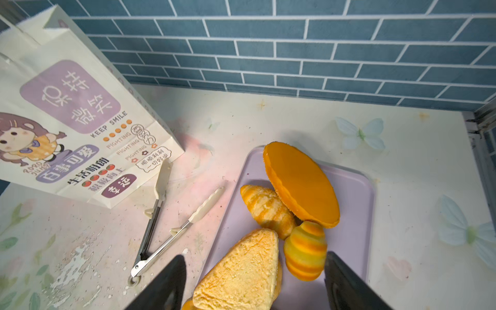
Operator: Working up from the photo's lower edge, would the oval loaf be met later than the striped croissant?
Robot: Yes
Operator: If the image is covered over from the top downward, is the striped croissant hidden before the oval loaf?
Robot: No
